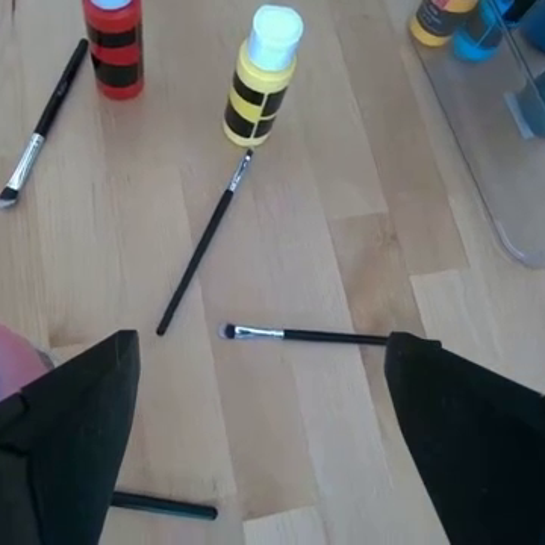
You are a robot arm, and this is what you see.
Which way, right or left, should the view swing so the shot moves off the yellow bottle @ (265, 58) and onto the red bottle @ (121, 37)?
Options: right | left
=> left
A tool is carried from the red bottle @ (121, 37) straight over to the yellow bottle @ (265, 58). Does it head left or right in the picture?
Options: left | right
=> right
